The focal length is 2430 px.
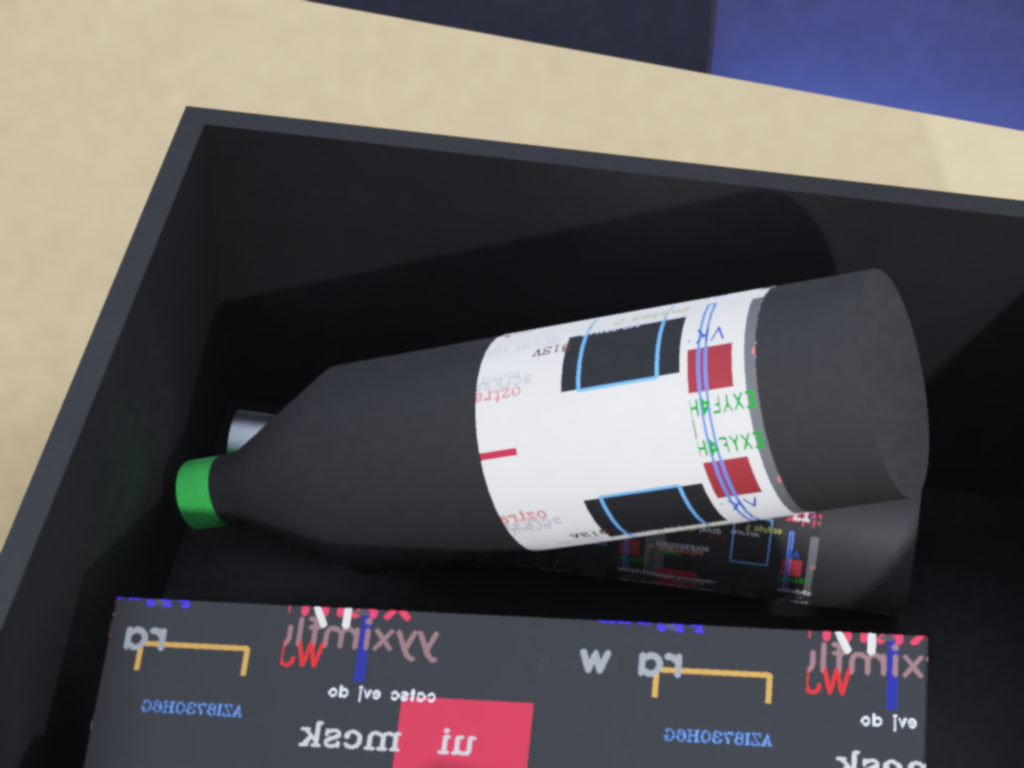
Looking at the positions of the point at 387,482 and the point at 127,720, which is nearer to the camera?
the point at 127,720

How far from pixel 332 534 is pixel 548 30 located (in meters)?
1.62

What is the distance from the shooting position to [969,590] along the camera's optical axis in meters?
1.08

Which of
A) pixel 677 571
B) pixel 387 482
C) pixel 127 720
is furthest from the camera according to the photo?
pixel 677 571

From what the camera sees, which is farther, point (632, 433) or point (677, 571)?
point (677, 571)

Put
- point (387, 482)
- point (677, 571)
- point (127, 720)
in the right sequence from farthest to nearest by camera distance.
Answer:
point (677, 571) → point (387, 482) → point (127, 720)

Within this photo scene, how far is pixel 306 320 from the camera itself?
1.12m

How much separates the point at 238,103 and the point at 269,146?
289 millimetres

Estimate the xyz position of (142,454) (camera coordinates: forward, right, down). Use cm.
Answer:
(100.8, -15.3, 2.9)

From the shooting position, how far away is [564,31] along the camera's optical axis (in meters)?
2.53

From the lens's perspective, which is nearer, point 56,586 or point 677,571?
point 56,586

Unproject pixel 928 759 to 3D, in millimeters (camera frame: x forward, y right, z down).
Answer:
(1016, 174, 157)

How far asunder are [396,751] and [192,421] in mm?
270

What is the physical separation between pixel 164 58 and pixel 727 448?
56.6 centimetres

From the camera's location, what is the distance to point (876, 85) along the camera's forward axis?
254.3cm

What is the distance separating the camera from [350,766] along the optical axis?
866mm

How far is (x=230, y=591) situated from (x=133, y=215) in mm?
267

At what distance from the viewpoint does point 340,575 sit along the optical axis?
108.3 centimetres

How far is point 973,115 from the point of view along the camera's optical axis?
250.9cm

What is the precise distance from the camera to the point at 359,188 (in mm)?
1055

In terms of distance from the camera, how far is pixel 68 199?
126.8 cm

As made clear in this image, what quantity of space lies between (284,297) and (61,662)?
24.4 cm

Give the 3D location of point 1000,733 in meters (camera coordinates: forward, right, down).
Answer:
(1.026, 0.206, 0.147)
